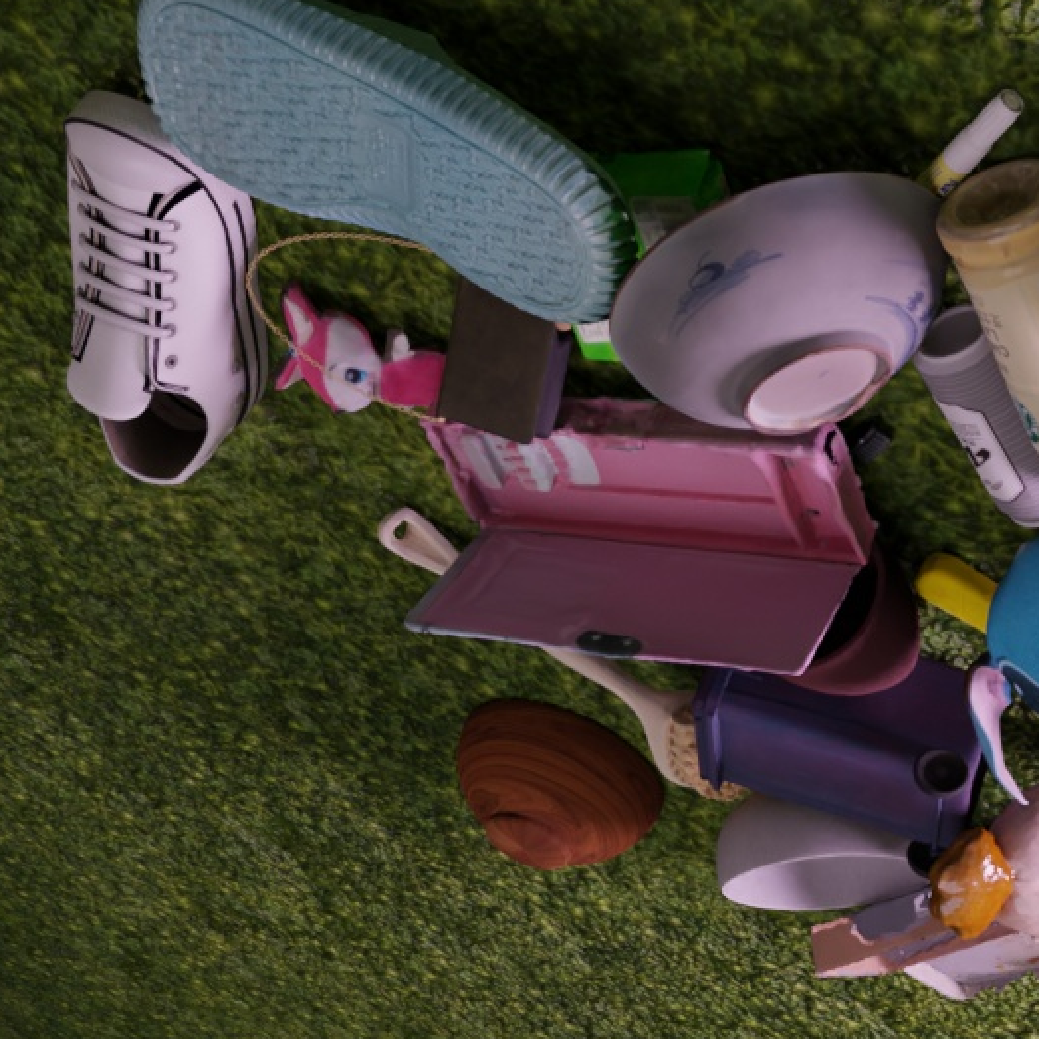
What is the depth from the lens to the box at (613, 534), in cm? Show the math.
Opposite edges: (452, 487), (875, 531)
Real size across the line of sight ≈ 21.0 cm
Size in the image = √((875 − 452)² + (531 − 487)²) = 425 px
Focal length ≈ 1820 px
Distance from the camera = focal length × real size ÷ size in the image = 1820 × 21.0 ÷ 425 = 89.9 cm
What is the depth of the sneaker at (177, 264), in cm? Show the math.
Opposite edges: (145, 103), (147, 483)
Real size across the line of sight ≈ 19.4 cm
Size in the image = √((147 − 145)² + (483 − 103)²) = 380 px
Distance from the camera = focal length × real size ÷ size in the image = 1820 × 19.4 ÷ 380 = 92.9 cm
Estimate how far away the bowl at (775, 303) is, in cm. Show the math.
Opposite edges: (612, 303), (938, 303)
Real size across the line of sight ≈ 13.5 cm
Size in the image = 938 − 612 = 326 px
Distance from the camera = focal length × real size ÷ size in the image = 1820 × 13.5 ÷ 326 = 75.4 cm
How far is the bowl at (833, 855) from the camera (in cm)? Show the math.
Opposite edges: (716, 844), (926, 887)
Real size across the line of sight ≈ 13.1 cm
Size in the image = √((926 − 716)² + (887 − 844)²) = 214 px
Distance from the camera = focal length × real size ÷ size in the image = 1820 × 13.1 ÷ 214 = 111.4 cm
